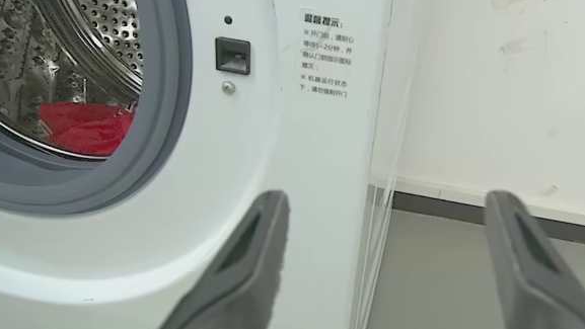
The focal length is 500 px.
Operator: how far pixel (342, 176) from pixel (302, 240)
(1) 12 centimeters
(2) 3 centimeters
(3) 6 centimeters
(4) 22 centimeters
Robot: (3) 6 centimeters
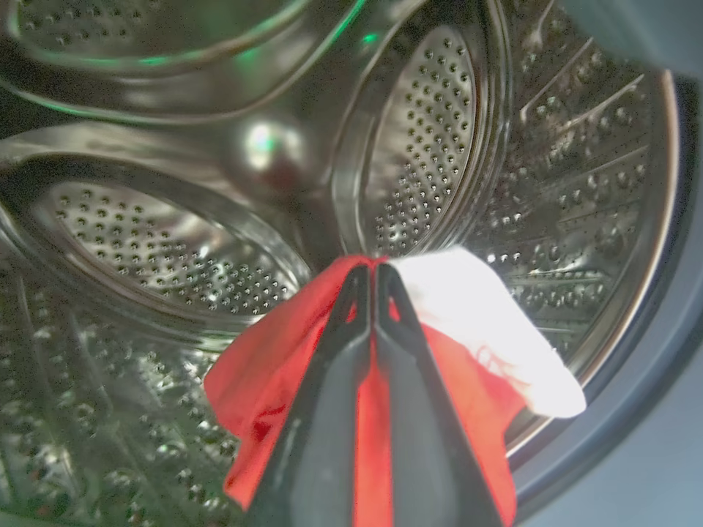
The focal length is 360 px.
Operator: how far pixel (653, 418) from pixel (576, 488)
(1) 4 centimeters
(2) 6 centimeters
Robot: (2) 6 centimeters
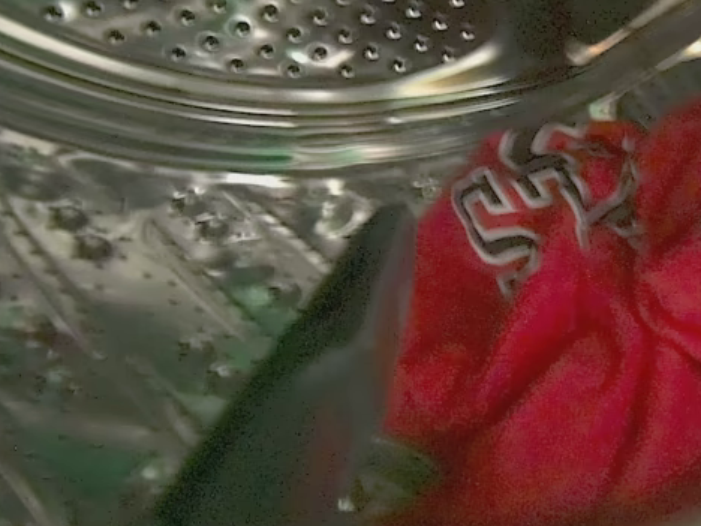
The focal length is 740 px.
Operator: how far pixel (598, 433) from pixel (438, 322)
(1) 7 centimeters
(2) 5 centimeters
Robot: (1) 7 centimeters
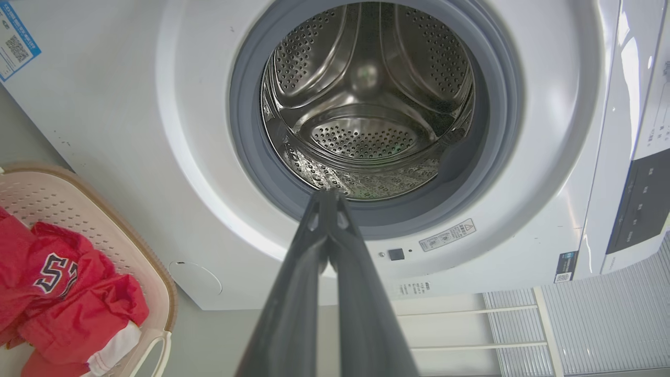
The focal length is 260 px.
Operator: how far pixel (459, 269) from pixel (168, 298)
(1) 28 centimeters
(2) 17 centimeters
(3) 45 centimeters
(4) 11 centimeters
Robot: (3) 45 centimeters
